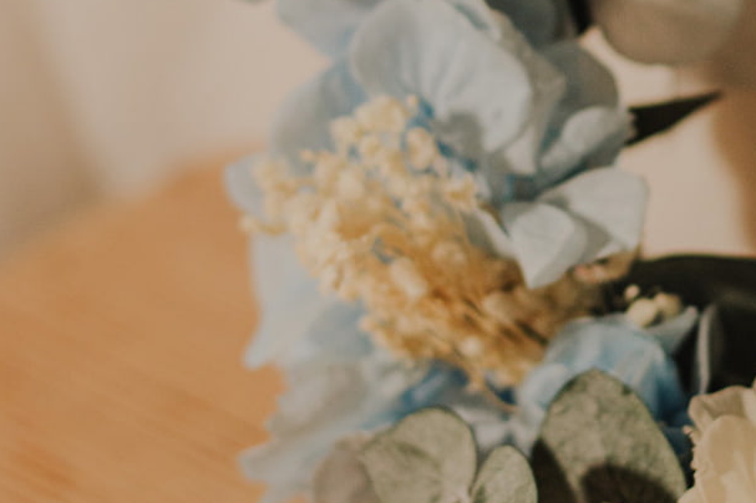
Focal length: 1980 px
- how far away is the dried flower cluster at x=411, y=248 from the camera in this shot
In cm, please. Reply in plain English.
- In camera coordinates, the dried flower cluster at x=411, y=248 has a depth of 34.6 centimeters.
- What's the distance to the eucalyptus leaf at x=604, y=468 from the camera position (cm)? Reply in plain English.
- The eucalyptus leaf at x=604, y=468 sits 32.7 centimeters from the camera.
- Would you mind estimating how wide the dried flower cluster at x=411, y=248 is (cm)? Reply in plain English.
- The estimated width of the dried flower cluster at x=411, y=248 is 3.2 centimeters.
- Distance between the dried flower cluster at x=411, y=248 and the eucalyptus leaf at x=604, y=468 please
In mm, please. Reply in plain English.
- The estimated distance from the eucalyptus leaf at x=604, y=468 to the dried flower cluster at x=411, y=248 is 51 millimeters.
